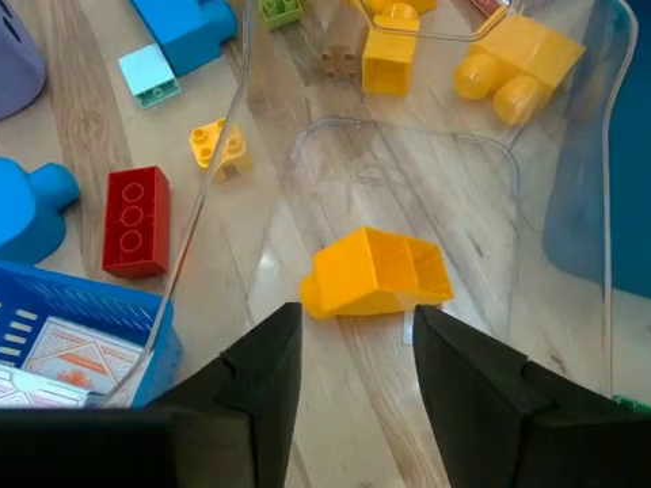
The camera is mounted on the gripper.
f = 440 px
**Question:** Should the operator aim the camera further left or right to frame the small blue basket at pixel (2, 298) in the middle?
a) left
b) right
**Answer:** a)

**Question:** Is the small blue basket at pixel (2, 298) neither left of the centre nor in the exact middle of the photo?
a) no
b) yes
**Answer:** a)

